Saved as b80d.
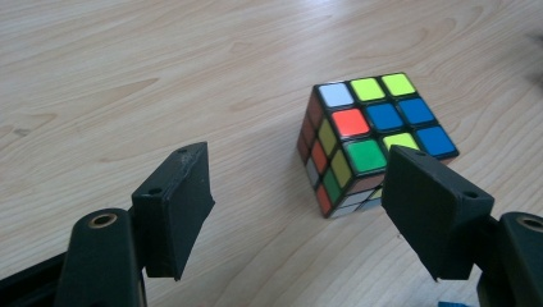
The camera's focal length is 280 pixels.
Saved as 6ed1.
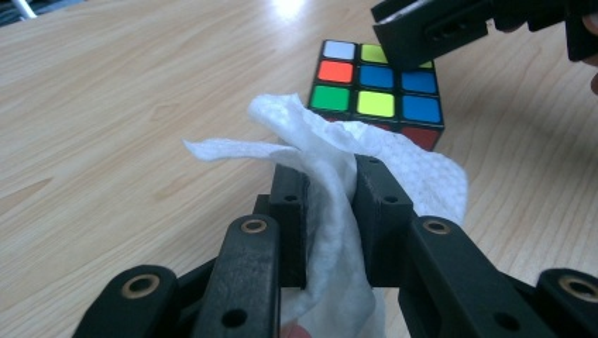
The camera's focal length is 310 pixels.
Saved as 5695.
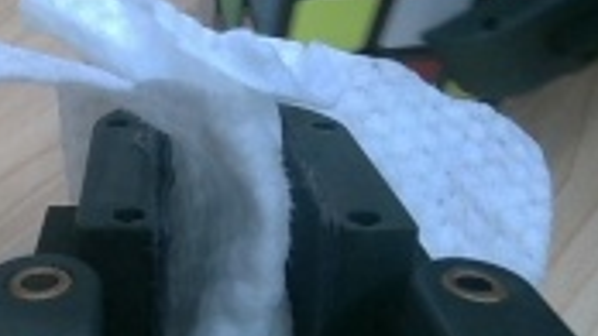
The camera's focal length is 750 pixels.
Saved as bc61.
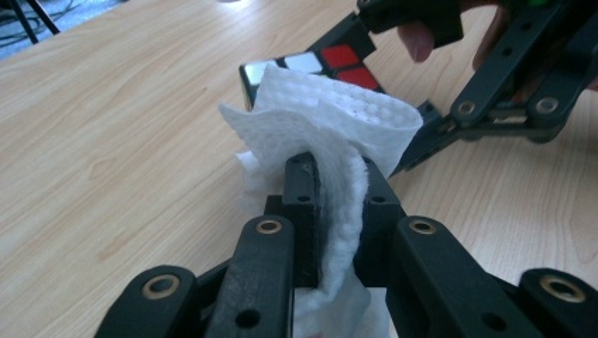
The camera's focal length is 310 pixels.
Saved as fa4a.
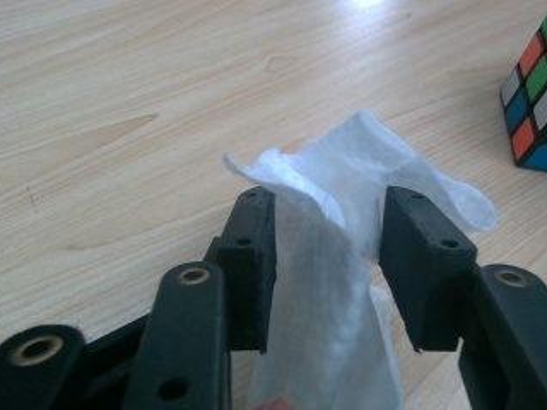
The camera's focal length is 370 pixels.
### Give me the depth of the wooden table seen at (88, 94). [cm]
19.4

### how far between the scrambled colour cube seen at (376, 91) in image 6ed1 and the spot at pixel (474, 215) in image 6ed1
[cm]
8.8

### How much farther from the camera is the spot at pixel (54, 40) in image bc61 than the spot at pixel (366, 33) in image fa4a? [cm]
8.3

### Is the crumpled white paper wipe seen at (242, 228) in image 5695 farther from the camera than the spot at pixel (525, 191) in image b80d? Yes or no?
No

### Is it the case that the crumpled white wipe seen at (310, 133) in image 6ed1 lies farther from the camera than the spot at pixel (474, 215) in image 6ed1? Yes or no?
No

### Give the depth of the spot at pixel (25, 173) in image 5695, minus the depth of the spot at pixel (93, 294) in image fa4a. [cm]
4.4

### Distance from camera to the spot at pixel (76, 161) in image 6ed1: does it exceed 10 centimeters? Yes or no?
Yes

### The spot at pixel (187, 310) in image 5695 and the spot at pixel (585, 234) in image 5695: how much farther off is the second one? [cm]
10.8

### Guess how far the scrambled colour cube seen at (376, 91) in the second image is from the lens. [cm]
13.2

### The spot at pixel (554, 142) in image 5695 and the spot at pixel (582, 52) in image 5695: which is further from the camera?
spot at pixel (554, 142) in image 5695

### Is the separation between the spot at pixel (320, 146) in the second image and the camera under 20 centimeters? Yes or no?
Yes

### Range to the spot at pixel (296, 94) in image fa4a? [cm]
19.4

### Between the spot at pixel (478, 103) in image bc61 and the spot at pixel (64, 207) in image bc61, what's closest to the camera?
spot at pixel (478, 103) in image bc61

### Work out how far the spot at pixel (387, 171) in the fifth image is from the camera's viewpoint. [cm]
9.3

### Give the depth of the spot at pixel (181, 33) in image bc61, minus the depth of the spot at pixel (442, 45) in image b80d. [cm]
4.9

